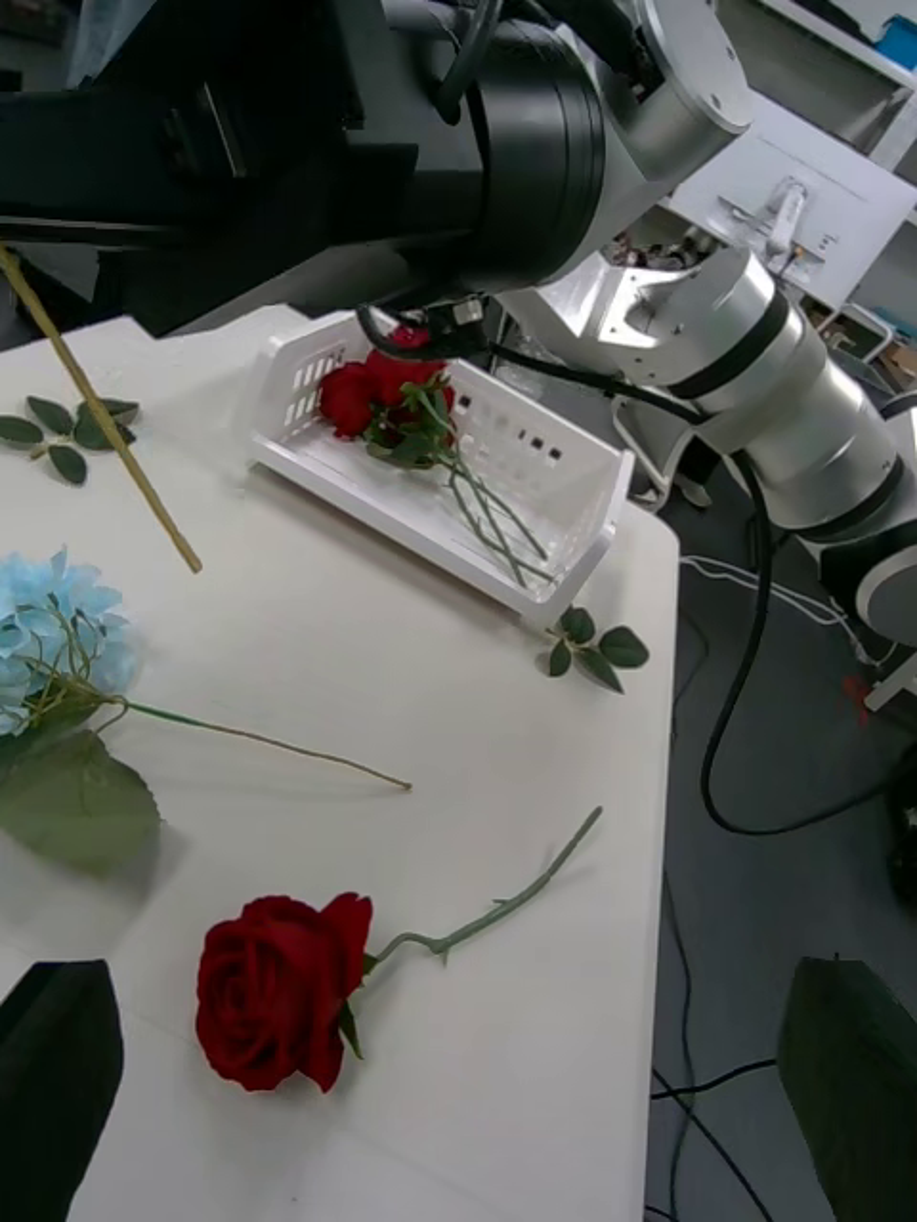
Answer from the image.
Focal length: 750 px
<question>What does the red rose measure across?</question>
<answer>7.1 cm</answer>
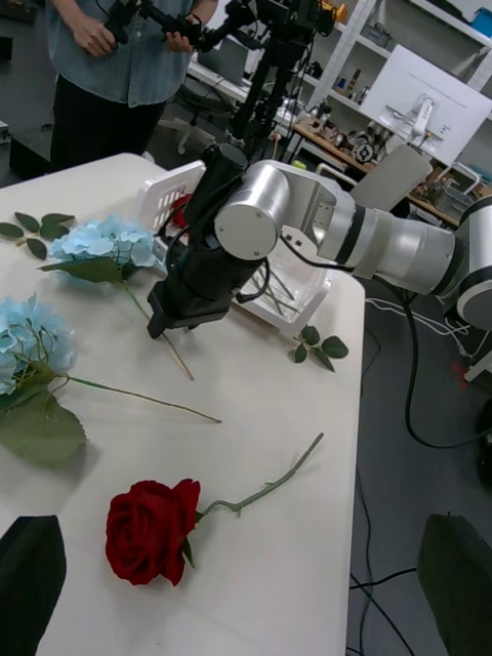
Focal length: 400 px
<question>What does the rose measure across?</question>
<answer>7.3 cm</answer>
